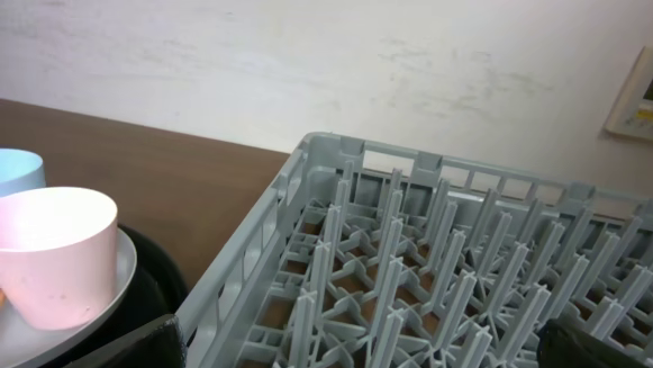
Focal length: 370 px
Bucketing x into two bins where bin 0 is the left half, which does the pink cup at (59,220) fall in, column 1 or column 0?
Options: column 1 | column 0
column 0
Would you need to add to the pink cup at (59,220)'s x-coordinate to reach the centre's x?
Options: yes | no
yes
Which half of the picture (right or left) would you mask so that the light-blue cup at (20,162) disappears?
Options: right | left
left
